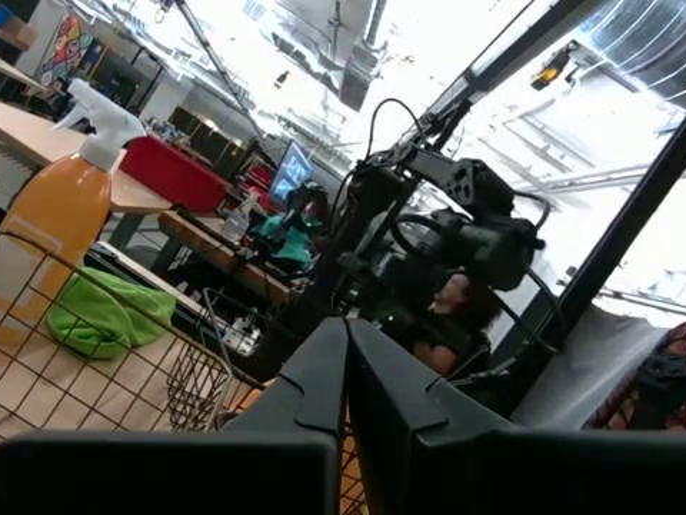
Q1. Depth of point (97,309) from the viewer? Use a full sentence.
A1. The image puts point (97,309) at a depth of 52 centimeters.

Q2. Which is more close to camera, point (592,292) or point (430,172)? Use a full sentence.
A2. From the camera's viewpoint, the closer of point (592,292) and point (430,172) is point (430,172).

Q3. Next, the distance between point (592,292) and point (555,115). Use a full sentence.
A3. Measured point to point, point (592,292) and point (555,115) are 402 centimeters apart.

